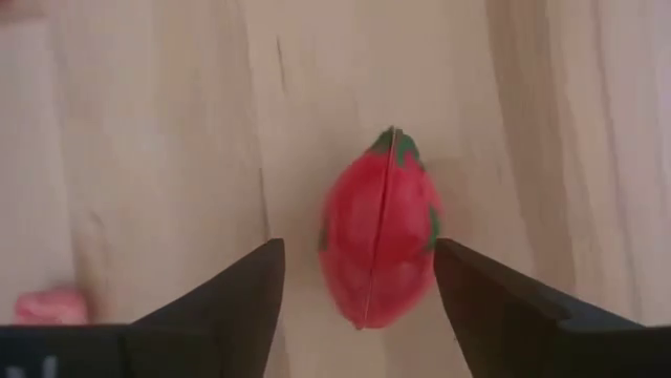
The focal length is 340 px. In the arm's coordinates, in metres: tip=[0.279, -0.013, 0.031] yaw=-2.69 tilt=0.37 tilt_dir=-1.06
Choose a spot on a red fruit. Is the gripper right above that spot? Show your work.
Red fruit: pixel (380, 242)
Going straight down, the gripper lands at: (365, 245)
Error right in the image ≈ 0.005 m
Error up in the image ≈ 0.001 m
Image right, in the arm's axes = (cos(yaw), sin(yaw)) = (cos(-2.69), sin(-2.69)) = (-0.900, -0.436)
Image up, in the arm's axes = (-sin(yaw), cos(yaw)) = (0.436, -0.900)
Move = error right × image right + error up × image up = 0.005 × (-0.900, -0.436) + 0.001 × (0.436, -0.900) = (-0.004, -0.003) m
Target = tip + move = (0.279, -0.013) + (-0.004, -0.003) = (0.275, -0.016) m
Distance to move = √((-0.004)² + (-0.003)²) = 0.005 m
Lined up (within 0.02 m)? 0.005 < 0.02, so yes
